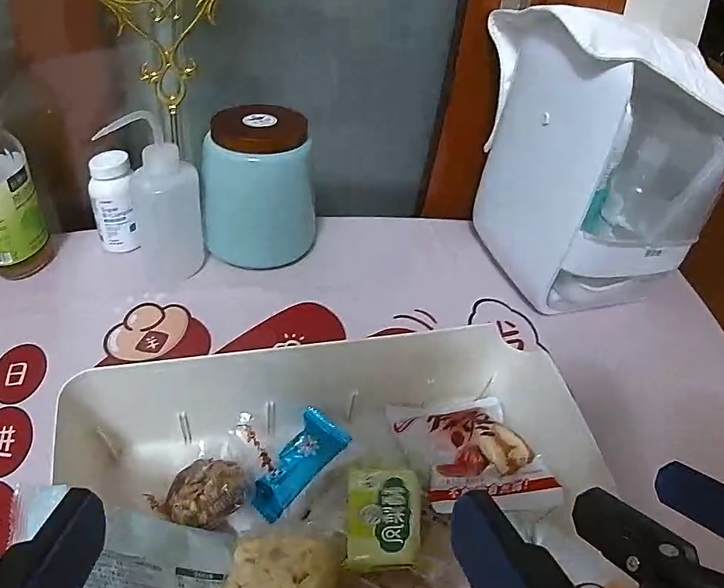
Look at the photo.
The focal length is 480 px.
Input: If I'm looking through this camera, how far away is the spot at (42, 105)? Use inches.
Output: The camera is 15.3 inches from the spot at (42, 105).
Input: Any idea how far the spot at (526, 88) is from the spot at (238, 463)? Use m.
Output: roughly 0.399 metres
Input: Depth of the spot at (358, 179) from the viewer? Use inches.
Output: 22.4 inches from the camera.
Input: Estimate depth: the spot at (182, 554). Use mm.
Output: The spot at (182, 554) sits about 209 millimetres away.
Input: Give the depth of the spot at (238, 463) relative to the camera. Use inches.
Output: The spot at (238, 463) sits about 11.2 inches away.
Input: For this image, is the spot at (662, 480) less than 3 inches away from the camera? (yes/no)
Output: No.
